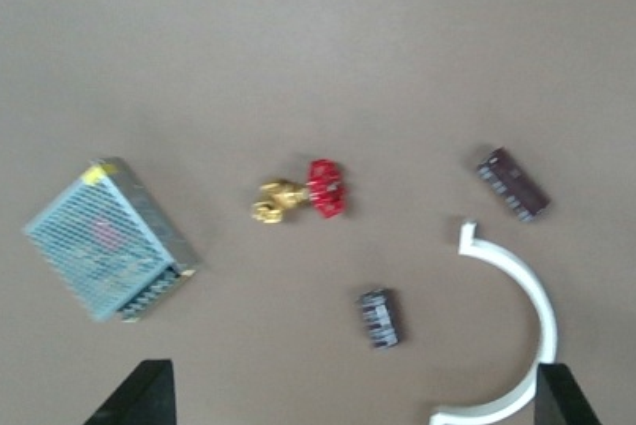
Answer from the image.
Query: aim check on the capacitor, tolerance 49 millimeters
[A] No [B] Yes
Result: [A] No
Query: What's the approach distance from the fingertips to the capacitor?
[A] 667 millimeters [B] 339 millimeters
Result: [B] 339 millimeters
